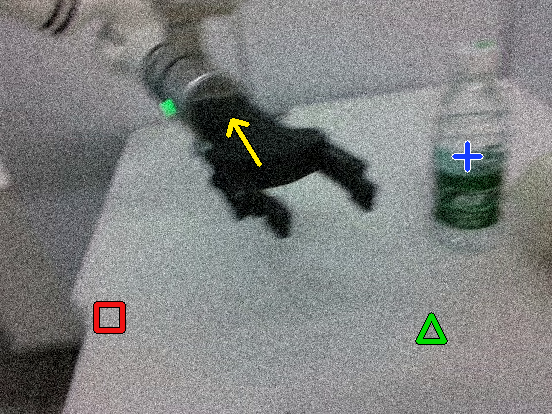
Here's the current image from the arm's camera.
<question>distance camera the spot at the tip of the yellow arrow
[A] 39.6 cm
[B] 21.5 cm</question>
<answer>A</answer>
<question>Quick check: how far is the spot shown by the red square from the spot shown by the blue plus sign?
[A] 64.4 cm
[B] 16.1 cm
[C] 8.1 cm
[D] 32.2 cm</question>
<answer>D</answer>
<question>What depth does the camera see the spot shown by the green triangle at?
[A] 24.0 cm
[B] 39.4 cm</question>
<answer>B</answer>
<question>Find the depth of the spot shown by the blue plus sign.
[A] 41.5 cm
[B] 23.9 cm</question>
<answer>A</answer>
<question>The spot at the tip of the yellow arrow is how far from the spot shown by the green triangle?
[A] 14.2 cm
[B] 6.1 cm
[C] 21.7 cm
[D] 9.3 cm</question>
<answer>C</answer>
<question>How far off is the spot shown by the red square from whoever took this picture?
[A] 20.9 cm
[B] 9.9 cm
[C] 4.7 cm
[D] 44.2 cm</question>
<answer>D</answer>
